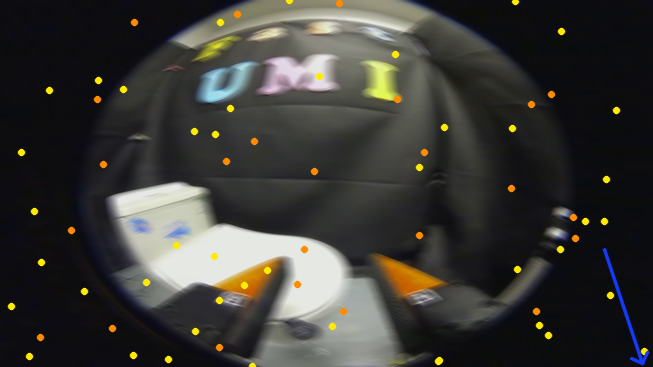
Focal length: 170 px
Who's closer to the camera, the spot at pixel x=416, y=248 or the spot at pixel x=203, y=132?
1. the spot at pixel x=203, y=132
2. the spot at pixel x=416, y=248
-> 1
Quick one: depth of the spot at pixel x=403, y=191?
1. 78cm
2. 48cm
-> 1
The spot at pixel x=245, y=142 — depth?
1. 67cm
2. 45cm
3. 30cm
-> 1
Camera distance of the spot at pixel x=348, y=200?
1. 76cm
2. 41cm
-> 1
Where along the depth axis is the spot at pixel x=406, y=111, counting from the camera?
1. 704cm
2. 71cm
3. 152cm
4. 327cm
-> 2
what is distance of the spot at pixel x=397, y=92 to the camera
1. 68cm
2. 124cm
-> 1
